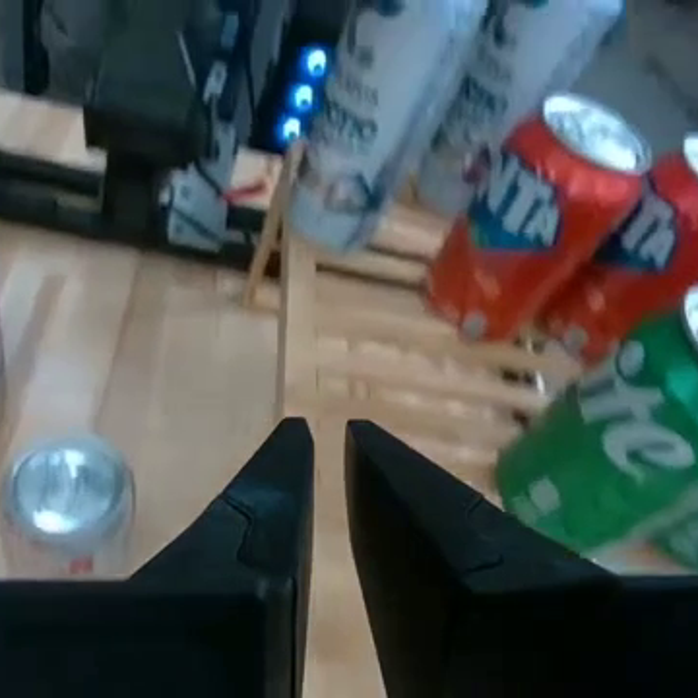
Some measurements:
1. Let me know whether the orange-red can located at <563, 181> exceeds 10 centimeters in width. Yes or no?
No
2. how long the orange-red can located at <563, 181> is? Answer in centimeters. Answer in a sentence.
I'd say 12.7 centimeters.
